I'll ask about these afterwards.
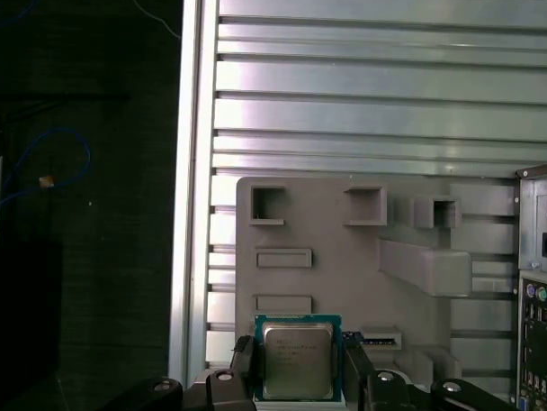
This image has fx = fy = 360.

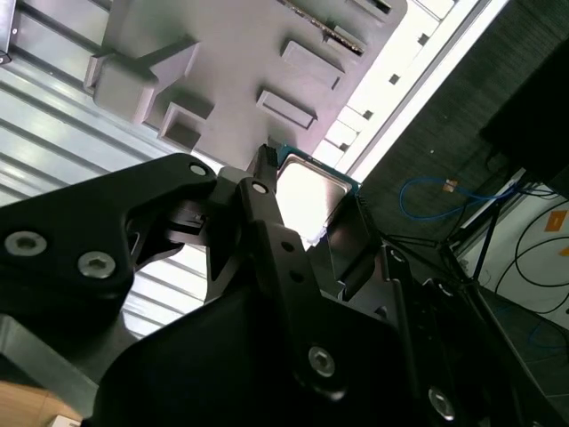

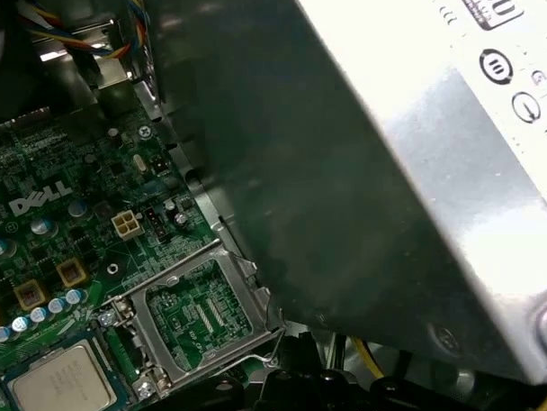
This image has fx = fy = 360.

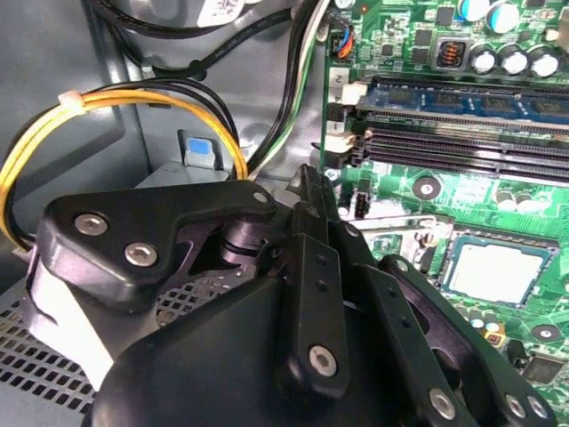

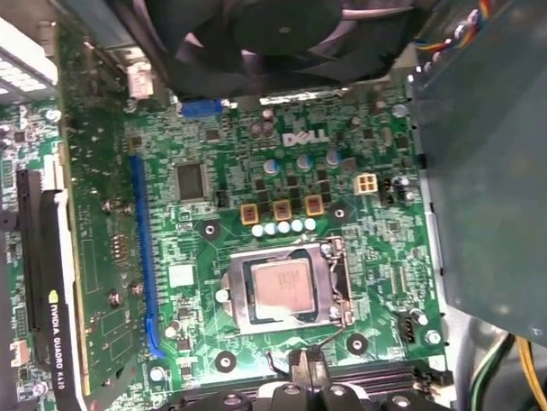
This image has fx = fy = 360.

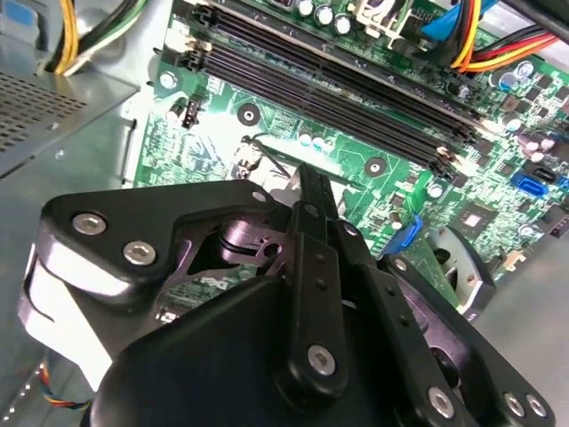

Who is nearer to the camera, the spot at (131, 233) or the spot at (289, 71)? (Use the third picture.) The spot at (289, 71).
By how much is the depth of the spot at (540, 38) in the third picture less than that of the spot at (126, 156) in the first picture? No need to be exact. 1160 mm.
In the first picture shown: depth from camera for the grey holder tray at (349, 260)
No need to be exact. 357 mm.
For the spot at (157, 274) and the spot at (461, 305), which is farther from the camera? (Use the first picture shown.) The spot at (157, 274).
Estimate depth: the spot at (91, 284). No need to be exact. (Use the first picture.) 1201 mm.
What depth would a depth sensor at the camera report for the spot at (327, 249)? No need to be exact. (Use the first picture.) 358 mm.
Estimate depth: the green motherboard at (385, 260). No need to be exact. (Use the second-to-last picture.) 204 mm.
